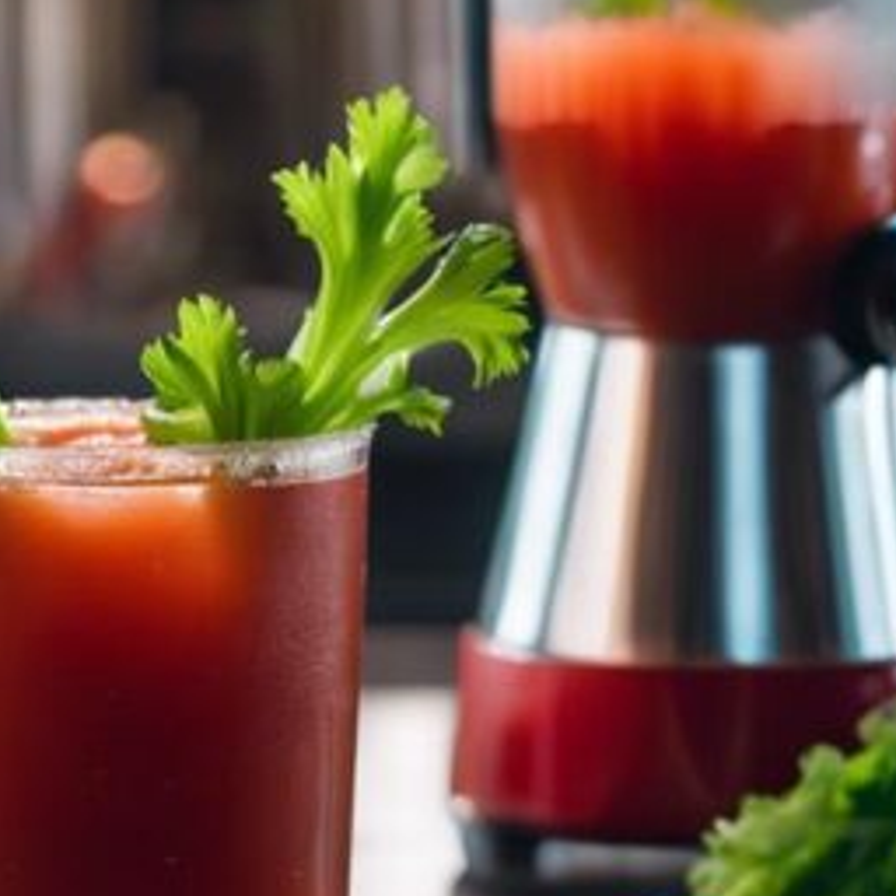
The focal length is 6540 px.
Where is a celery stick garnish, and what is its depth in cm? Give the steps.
Location: (351, 302)
Edge pixels: (187, 442), (491, 225)
Span in the image = sqrt((491 - 187)^2 + (442 - 225)^2) = 374 px
Real span: about 5.4 cm
Distance = focal length * real span / span in the image = 6540 * 5.4 / 374 = 94.4 cm
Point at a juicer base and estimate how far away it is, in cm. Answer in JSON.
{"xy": [645, 736], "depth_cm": 114.9}
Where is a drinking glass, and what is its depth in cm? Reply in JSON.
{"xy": [106, 747], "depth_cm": 95.6}
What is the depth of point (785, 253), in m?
1.14
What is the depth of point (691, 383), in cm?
115.5
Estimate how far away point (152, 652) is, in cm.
95.5
